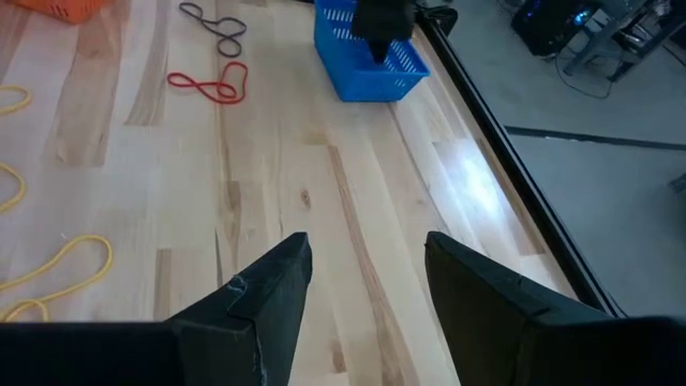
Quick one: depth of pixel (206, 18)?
17.7 inches
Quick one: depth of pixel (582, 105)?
101.4 inches
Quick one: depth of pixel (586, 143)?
89.9 inches
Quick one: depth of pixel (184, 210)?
11.5 inches
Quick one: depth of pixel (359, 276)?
12.1 inches
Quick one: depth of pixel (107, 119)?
12.6 inches
